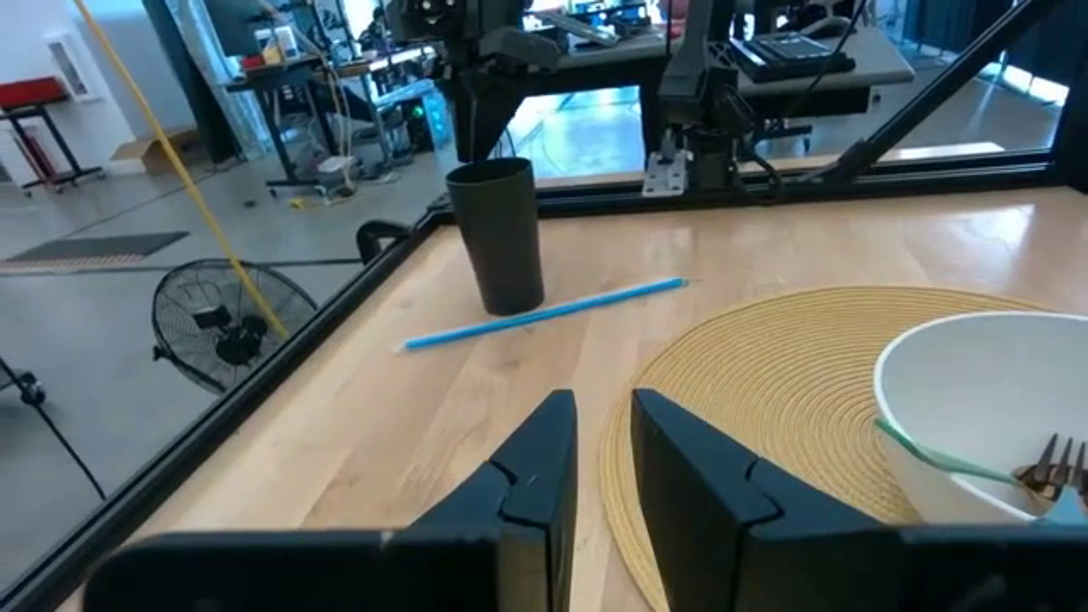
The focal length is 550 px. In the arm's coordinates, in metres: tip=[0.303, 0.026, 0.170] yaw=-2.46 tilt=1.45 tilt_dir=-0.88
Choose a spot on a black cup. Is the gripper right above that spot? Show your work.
Black cup: pixel (493, 187)
Where the gripper would land: below the image
Offset right in the image ≈ -0.061 m
Offset up in the image ≈ 0.360 m
Image right, in the arm's axes = (cos(yaw), sin(yaw)) = (cos(-2.46), sin(-2.46)) = (-0.777, -0.630)
Image up, in the arm's axes = (-sin(yaw), cos(yaw)) = (0.630, -0.777)
Move = offset right * image right + offset up * image up = -0.061 * (-0.777, -0.630) + 0.360 * (0.630, -0.777) = (0.274, -0.241) m
New position = tip + move = (0.303, 0.026) + (0.274, -0.241) = (0.577, -0.215) m
Distance to move = sqrt(0.274^2 + (-0.241)^2) = 0.365 m
Lined up (within 0.02 m)? 0.365 >= 0.02, so no
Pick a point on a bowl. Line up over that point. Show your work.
Bowl: pixel (980, 379)
Where the gripper would land: below the image
Offset right in the image ≈ 0.204 m
Offset up in the image ≈ 0.153 m
Image right, in the arm's axes = (cos(yaw), sin(yaw)) = (cos(-2.46), sin(-2.46)) = (-0.777, -0.630)
Image up, in the arm's axes = (-sin(yaw), cos(yaw)) = (0.630, -0.777)
Move = offset right * image right + offset up * image up = 0.204 * (-0.777, -0.630) + 0.153 * (0.630, -0.777) = (-0.062, -0.247) m
New position = tip + move = (0.303, 0.026) + (-0.062, -0.247) = (0.241, -0.221) m
Distance to move = sqrt((-0.062)^2 + (-0.247)^2) = 0.255 m
Lined up to begin with (within 0.02 m)? 0.255 >= 0.02, so no
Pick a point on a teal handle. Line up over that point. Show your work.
Teal handle: pixel (939, 461)
Where the gripper would land: below the image
Offset right in the image ≈ 0.128 m
Offset up in the image ≈ 0.072 m
Image right, in the arm's axes = (cos(yaw), sin(yaw)) = (cos(-2.46), sin(-2.46)) = (-0.777, -0.630)
Image up, in the arm's axes = (-sin(yaw), cos(yaw)) = (0.630, -0.777)
Move = offset right * image right + offset up * image up = 0.128 * (-0.777, -0.630) + 0.072 * (0.630, -0.777) = (-0.054, -0.137) m
New position = tip + move = (0.303, 0.026) + (-0.054, -0.137) = (0.249, -0.111) m
Distance to move = sqrt((-0.054)^2 + (-0.137)^2) = 0.147 m
Lined up to begin with (within 0.02 m)? 0.147 >= 0.02, so no
